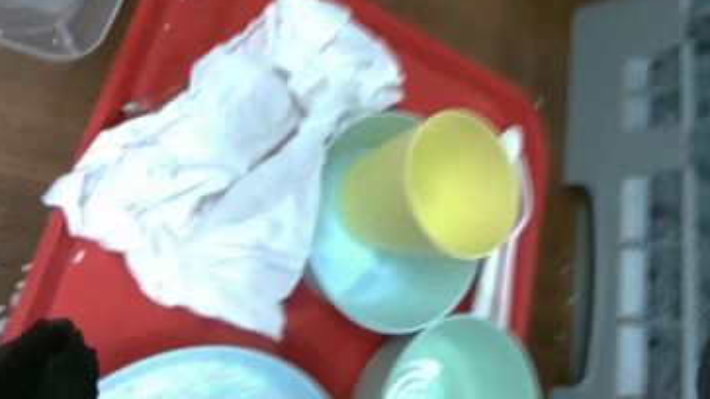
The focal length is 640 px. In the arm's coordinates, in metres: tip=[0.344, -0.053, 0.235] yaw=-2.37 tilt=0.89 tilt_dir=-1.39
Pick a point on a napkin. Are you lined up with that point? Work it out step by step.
Napkin: pixel (231, 173)
Going straight down, the gripper lands at: (94, 304)
Gap right in the image ≈ 0.056 m
Gap up in the image ≈ 0.067 m
Image right, in the arm's axes = (cos(yaw), sin(yaw)) = (cos(-2.37), sin(-2.37)) = (-0.717, -0.697)
Image up, in the arm's axes = (-sin(yaw), cos(yaw)) = (0.697, -0.717)
Move = gap right × image right + gap up × image up = 0.056 × (-0.717, -0.697) + 0.067 × (0.697, -0.717) = (0.007, -0.087) m
New position = tip + move = (0.344, -0.053) + (0.007, -0.087) = (0.351, -0.140) m
Distance to move = √(0.007² + (-0.087)²) = 0.087 m
Lined up (within 0.02 m)? 0.087 ≥ 0.02, so no
